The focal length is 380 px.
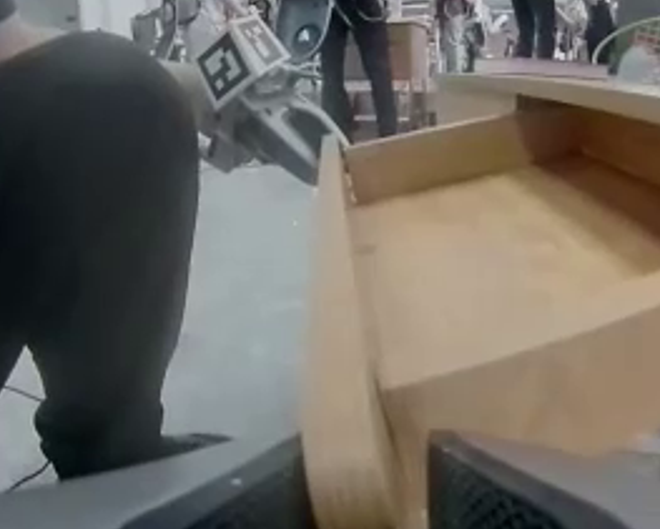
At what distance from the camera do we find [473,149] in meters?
0.405

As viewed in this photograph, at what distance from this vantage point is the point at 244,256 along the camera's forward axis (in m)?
1.133

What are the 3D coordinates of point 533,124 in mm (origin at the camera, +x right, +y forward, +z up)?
(237, 387, 165)

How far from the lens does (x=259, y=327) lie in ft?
2.657

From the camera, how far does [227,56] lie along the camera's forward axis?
0.349 m

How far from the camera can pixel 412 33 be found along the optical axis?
205.0cm

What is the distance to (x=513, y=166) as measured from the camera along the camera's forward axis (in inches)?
16.11

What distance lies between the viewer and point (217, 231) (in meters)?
1.363

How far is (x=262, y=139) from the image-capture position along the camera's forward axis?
1.252 ft

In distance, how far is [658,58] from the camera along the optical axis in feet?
4.924

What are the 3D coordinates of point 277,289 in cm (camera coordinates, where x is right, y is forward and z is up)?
(-13.1, 94.0, -6.3)
